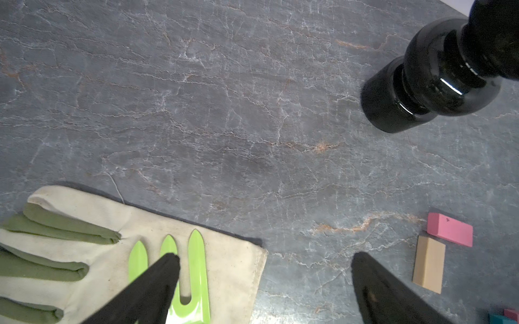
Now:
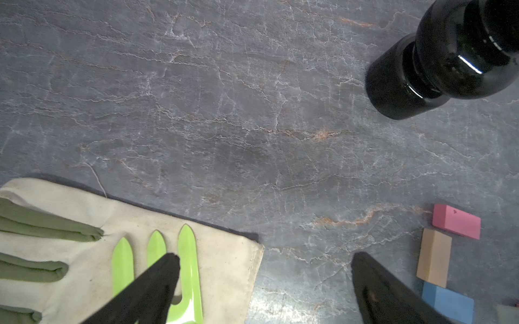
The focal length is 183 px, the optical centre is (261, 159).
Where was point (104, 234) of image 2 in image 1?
[121, 237]
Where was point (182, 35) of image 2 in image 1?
[194, 57]
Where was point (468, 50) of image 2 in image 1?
[448, 74]
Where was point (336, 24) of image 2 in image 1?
[333, 46]
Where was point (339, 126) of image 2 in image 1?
[337, 139]
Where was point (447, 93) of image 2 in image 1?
[433, 110]
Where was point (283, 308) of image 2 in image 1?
[285, 310]
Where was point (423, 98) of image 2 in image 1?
[413, 114]
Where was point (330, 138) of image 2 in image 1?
[329, 149]
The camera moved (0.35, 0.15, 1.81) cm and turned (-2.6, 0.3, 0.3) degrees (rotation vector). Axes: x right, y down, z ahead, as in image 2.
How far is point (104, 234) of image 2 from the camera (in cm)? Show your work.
Same point in image 1: (121, 237)
Lens distortion: small
With the camera's turn undone = (121, 237) rotated by (2.6, -0.3, -0.3) degrees = (122, 228)
Shift in x = 122 - 104 = 18 px
Pixels from centre = 122 - 261 = -139 px
Depth = (focal length × move right - pixels from centre × move ahead) / shift = (183 × 0.35 - (-139) × 1.81) / 18 = (64.05 - (-251.59)) / 18 = 315.64 / 18 = 17.5 cm
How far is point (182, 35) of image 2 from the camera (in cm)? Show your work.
Same point in image 1: (194, 57)
Lens distortion: small, but non-square pixels can throw off triangulation
Estimated depth ≈ 21.2 cm
